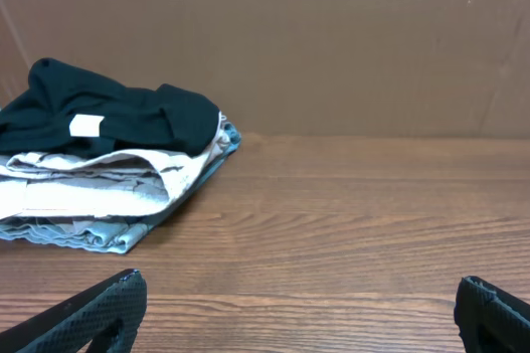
gripper pushed 20 inches where it points... still short of the black garment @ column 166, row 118?
A: No
B: Yes
-> A
how far the cloth @ column 102, row 235 from gripper fingers
A: 18.5 inches
B: 12.1 inches
-> B
Looking at the image, is the black garment situated on the gripper's left or right?
A: right
B: left
-> B
